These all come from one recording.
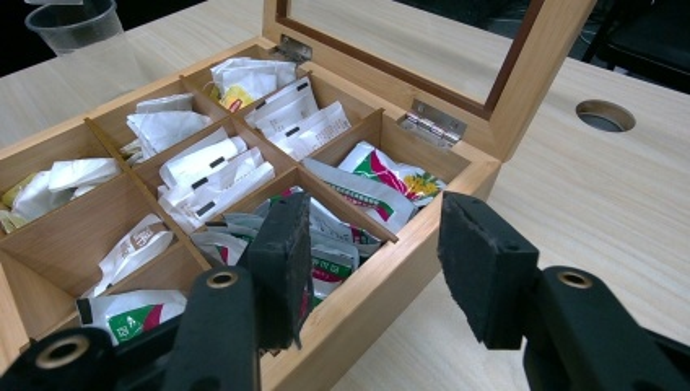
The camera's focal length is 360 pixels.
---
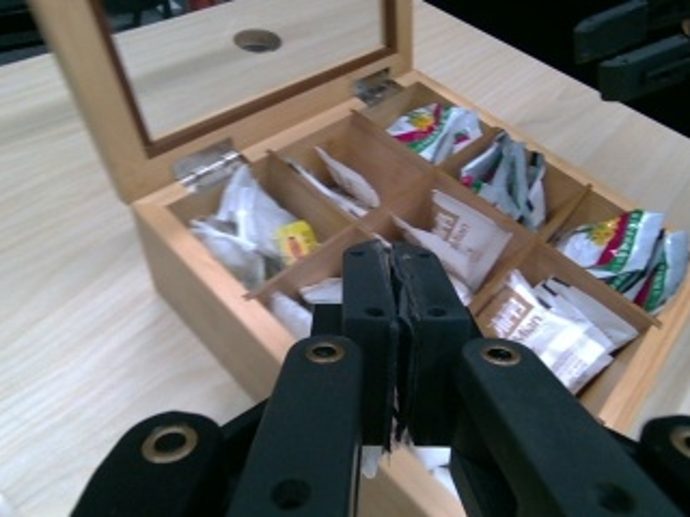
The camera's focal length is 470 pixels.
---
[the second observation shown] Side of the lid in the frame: left.
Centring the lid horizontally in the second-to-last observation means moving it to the left.
